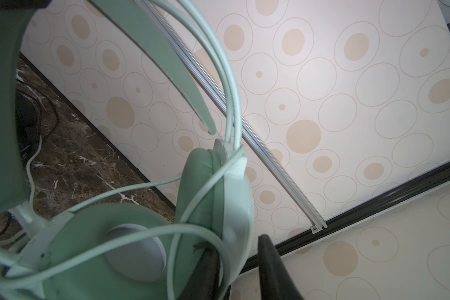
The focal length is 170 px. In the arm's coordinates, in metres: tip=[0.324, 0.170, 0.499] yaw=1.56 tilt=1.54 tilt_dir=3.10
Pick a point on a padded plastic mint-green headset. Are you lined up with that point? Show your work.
Padded plastic mint-green headset: at (70, 264)
Where the gripper would land if lowered straight down: (235, 246)
Error right in the picture: about -0.057 m
Error up in the picture: about -0.005 m
Picture right, in the arm's axes = (cos(yaw), sin(yaw)) = (cos(1.56), sin(1.56)) = (0.011, 1.000)
Picture up, in the arm's axes = (-sin(yaw), cos(yaw)) = (-1.000, 0.011)
Move = error right * picture right + error up * picture up = -0.057 * (0.011, 1.000) + (-0.005) * (-1.000, 0.011) = (0.004, -0.057) m
New position = tip + move = (0.324, 0.170) + (0.004, -0.057) = (0.328, 0.113) m
Distance to move = sqrt(0.004^2 + (-0.057)^2) = 0.057 m
Lined up (within 0.02 m)? 0.057 >= 0.02, so no
